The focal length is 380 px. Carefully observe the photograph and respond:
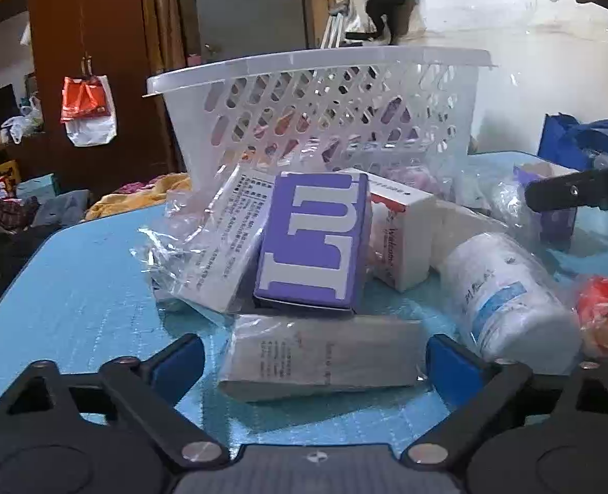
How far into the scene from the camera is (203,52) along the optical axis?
7.891ft

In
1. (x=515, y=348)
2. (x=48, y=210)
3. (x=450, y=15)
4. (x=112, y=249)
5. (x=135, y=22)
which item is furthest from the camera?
(x=135, y=22)

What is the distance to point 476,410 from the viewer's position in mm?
71

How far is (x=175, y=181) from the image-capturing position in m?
1.296

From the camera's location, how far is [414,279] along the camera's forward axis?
0.670 ft

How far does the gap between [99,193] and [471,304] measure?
2615 mm

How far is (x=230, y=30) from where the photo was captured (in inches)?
93.95

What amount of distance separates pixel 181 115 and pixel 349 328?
0.212 metres

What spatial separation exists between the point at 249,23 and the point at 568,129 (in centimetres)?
242.7

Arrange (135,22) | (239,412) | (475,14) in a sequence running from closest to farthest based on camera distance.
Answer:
(239,412) → (475,14) → (135,22)

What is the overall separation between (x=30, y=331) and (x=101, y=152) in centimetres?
238.6

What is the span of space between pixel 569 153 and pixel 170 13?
2665 mm

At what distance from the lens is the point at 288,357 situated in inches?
5.31

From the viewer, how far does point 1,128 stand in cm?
198.7

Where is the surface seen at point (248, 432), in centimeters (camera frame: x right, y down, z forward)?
(-2.2, 7.2, 13.5)

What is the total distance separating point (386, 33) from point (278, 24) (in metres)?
1.475

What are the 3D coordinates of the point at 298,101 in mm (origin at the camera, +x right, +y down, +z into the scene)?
(-5, -107, 266)

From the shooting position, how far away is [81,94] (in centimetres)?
195.1

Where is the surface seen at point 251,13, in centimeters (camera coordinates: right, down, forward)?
(-38.4, -168.4, 236.9)

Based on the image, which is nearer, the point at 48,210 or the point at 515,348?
the point at 515,348

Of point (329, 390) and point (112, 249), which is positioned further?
point (112, 249)

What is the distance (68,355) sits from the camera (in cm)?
18.7

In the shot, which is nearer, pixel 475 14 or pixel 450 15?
pixel 475 14
